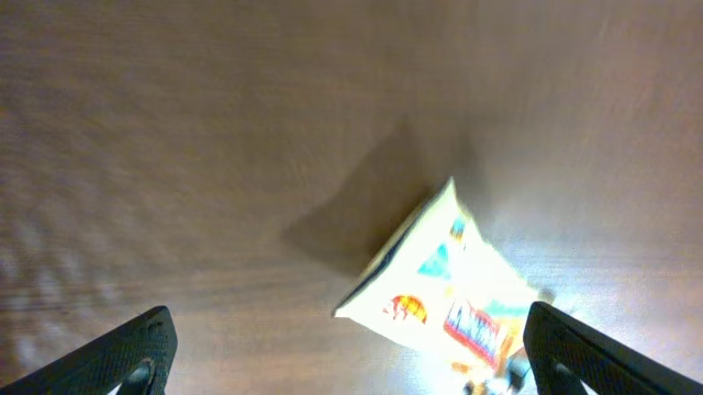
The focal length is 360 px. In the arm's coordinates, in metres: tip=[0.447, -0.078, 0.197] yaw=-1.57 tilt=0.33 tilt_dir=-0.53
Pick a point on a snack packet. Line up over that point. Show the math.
Snack packet: pixel (441, 295)
Going straight down, the gripper lands at: (308, 196)
Error right in the picture ≈ 0.097 m
Error up in the picture ≈ -0.069 m
Picture right, in the arm's axes = (cos(yaw), sin(yaw)) = (cos(-1.57), sin(-1.57)) = (0.001, -1.000)
Picture up, in the arm's axes = (-sin(yaw), cos(yaw)) = (1.000, 0.001)
Move = error right × picture right + error up × picture up = 0.097 × (0.001, -1.000) + (-0.069) × (1.000, 0.001) = (-0.069, -0.097) m
New position = tip + move = (0.447, -0.078) + (-0.069, -0.097) = (0.378, -0.175) m
Distance to move = √((-0.069)² + (-0.097)²) = 0.119 m
Already lined up (within 0.02 m)? 0.119 ≥ 0.02, so no
